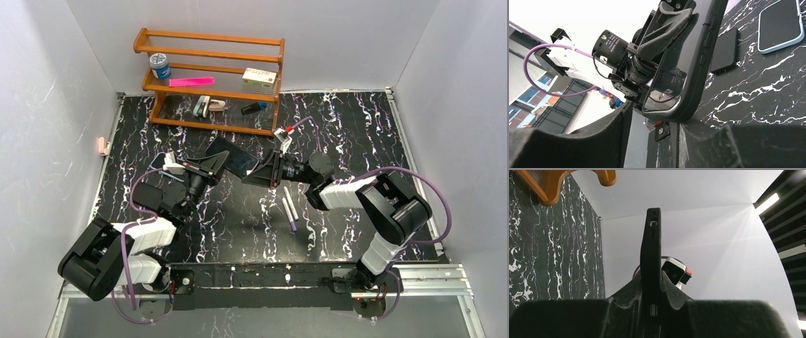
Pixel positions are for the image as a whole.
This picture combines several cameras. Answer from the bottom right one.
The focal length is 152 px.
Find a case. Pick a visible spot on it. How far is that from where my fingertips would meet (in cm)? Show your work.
Where the fingertips would meet: at (652, 273), depth ≈ 14.9 cm
Case: at (651, 257), depth ≈ 9.4 cm
Ahead = object depth - fingertip depth = 9.4 - 14.9 = -5.5 cm
Right of the fingertips ≈ 0.0 cm
Down from the fingertips ≈ -1.6 cm
Distance = √(ahead² + right² + down²) = √((-5.5)² + 0.0² + (-1.6)²) = 5.7 cm
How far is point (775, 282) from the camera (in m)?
0.791
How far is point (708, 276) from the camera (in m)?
0.807
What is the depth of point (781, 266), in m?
0.815
